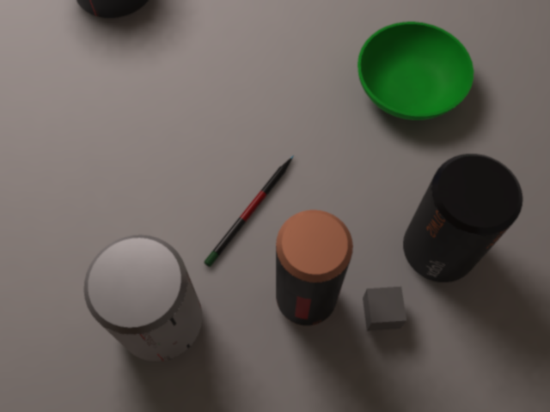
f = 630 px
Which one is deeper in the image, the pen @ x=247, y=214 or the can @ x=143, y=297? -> the pen
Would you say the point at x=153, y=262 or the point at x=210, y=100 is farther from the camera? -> the point at x=210, y=100
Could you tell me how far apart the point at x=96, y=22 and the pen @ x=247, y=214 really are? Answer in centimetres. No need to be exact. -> about 28 centimetres
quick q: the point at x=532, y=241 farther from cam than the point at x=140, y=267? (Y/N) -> Y
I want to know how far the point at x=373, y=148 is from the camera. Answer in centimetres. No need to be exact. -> about 61 centimetres
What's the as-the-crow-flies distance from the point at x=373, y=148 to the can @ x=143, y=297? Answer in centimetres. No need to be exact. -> about 28 centimetres
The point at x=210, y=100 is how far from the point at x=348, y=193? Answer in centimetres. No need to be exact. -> about 17 centimetres
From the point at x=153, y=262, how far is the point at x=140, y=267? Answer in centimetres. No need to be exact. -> about 1 centimetre
